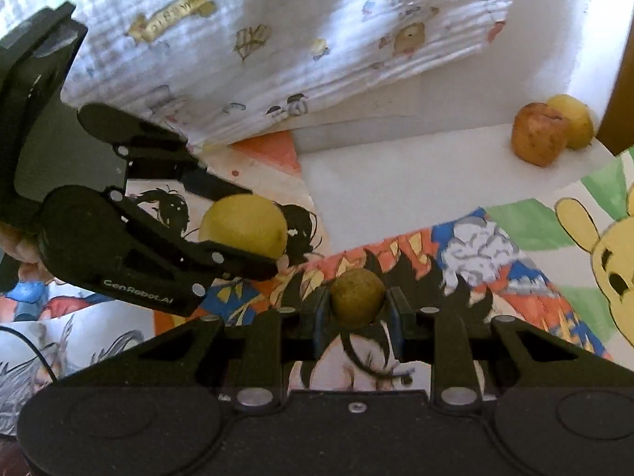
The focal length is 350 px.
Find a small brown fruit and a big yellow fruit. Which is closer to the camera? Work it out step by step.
Small brown fruit: pixel (357, 291), depth ≈ 13.7 cm
Big yellow fruit: pixel (249, 222), depth ≈ 20.3 cm
Depths: 13.7 < 20.3
Answer: small brown fruit
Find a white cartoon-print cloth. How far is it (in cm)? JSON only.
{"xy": [233, 14], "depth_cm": 20.3}
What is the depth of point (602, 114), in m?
0.330
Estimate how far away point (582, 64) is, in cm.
33.6
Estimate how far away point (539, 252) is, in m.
0.243
